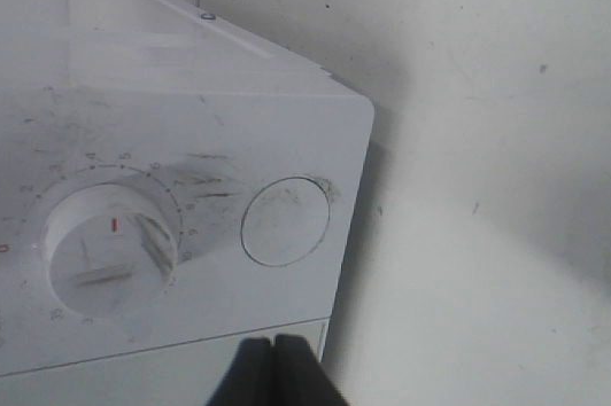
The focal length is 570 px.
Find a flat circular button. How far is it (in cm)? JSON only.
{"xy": [286, 223], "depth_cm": 20.5}
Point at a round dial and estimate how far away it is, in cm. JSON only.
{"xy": [109, 247], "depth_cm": 16.1}
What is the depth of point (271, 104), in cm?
18.2
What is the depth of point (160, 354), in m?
0.21
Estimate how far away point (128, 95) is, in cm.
16.2
